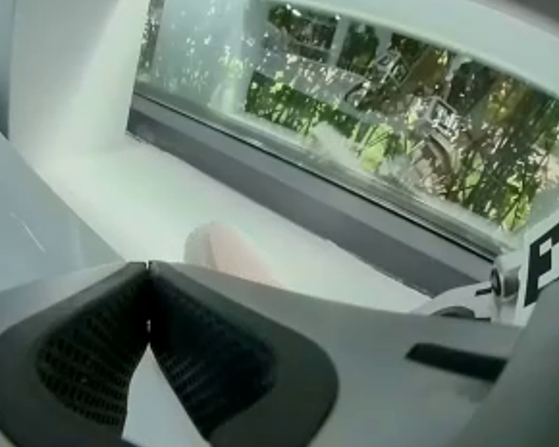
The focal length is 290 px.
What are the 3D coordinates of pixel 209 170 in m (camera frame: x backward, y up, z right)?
(-0.427, 0.076, -0.101)

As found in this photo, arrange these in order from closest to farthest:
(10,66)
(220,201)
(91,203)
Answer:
(10,66)
(91,203)
(220,201)

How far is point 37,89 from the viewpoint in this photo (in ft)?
0.67

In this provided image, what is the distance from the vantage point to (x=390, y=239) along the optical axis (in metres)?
0.41

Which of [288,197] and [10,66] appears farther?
[288,197]

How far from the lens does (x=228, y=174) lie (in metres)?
0.42

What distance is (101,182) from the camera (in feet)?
1.03

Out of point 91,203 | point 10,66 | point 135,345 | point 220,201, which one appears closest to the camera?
point 135,345

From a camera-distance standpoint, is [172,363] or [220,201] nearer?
[172,363]

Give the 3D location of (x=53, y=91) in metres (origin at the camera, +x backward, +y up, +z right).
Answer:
(-0.223, 0.133, -0.237)

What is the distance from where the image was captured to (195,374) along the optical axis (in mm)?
89

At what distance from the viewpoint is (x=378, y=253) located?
16.59 inches

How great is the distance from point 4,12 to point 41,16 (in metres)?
0.04

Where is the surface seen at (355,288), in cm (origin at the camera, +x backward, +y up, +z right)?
(-37.9, -7.6, 8.9)

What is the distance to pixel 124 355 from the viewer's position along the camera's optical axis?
0.271 ft

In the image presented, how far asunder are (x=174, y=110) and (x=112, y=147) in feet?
0.50

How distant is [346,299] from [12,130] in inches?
15.96

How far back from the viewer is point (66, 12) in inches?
7.26

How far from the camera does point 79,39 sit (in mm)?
219

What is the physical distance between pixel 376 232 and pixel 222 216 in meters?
0.20

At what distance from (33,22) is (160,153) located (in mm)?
282

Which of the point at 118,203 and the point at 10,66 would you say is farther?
the point at 118,203

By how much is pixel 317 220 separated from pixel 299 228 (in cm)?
2.5
